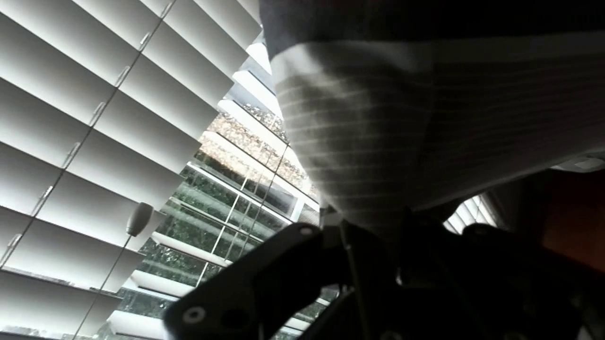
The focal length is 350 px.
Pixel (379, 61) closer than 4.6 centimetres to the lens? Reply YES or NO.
NO.
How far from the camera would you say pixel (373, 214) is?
Approximately 11.7 centimetres.
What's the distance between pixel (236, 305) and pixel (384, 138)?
Approximately 6.4 centimetres.
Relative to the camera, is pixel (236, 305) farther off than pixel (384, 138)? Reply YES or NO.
NO.
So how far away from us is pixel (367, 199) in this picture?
Approximately 11.6 centimetres.
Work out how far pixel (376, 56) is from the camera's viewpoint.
Approximately 10.3 centimetres.
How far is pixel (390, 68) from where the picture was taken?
Approximately 10.4 centimetres.
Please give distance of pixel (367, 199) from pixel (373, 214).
Approximately 0.6 centimetres.
